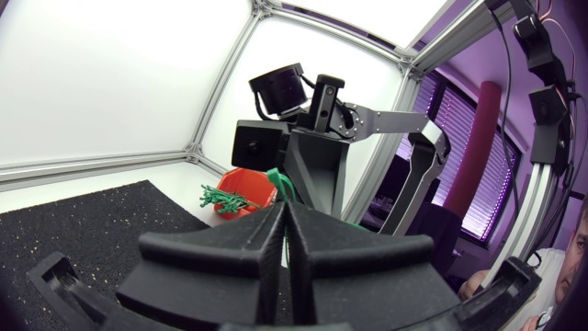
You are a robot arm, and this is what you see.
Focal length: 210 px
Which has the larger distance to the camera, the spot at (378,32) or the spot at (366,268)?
The spot at (378,32)

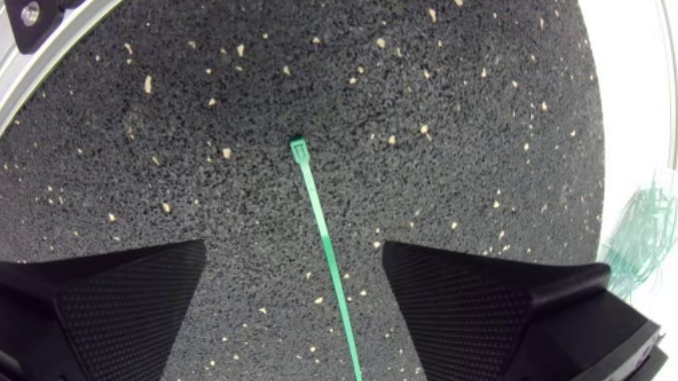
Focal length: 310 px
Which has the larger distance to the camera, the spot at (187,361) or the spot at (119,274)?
The spot at (187,361)

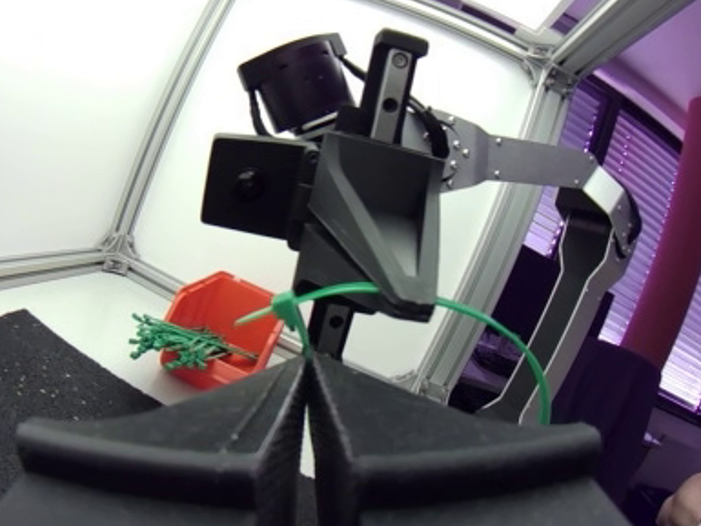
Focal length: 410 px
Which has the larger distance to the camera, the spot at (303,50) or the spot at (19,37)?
The spot at (19,37)

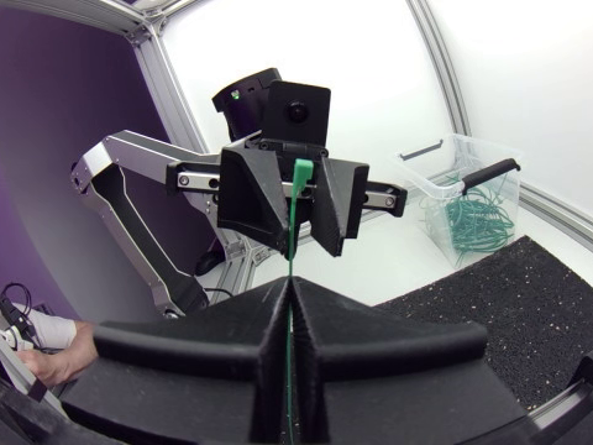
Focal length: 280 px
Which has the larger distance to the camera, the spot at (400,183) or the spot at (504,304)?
The spot at (400,183)

